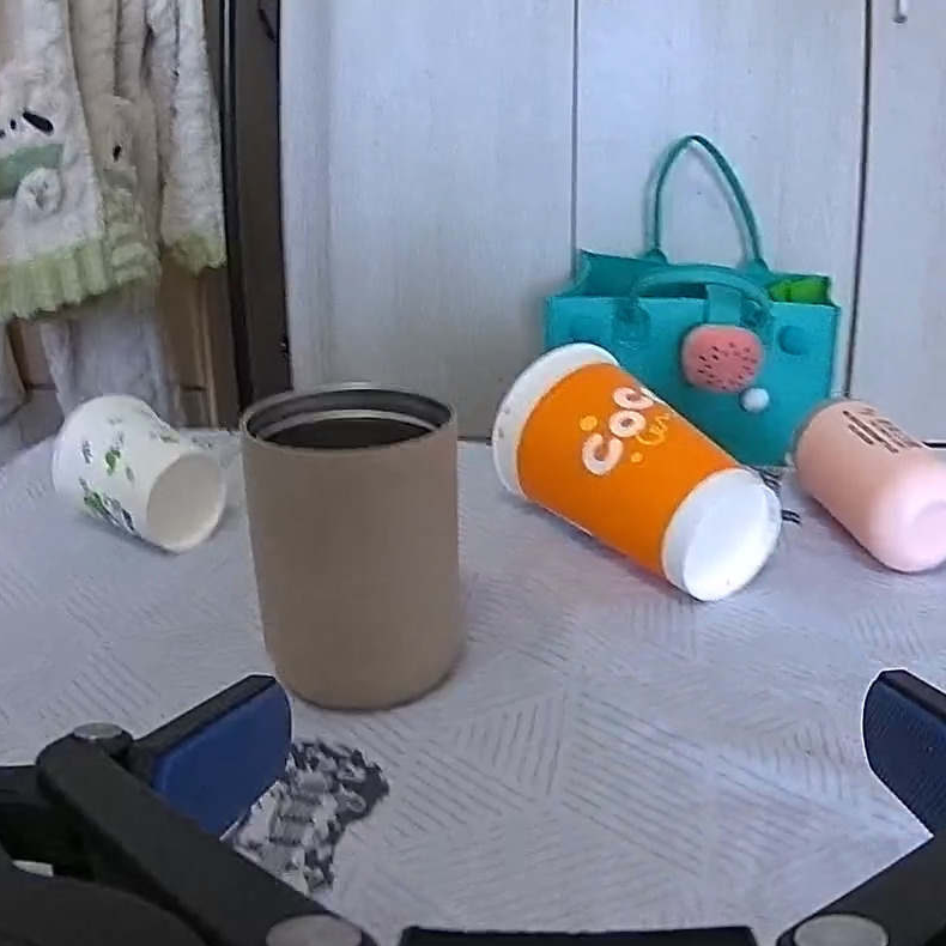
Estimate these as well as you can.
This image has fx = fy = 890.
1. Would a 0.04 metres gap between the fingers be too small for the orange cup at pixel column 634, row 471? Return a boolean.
true
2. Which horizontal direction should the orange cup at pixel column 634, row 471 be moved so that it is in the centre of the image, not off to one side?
left
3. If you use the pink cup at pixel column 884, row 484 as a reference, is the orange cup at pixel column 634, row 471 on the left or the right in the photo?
left
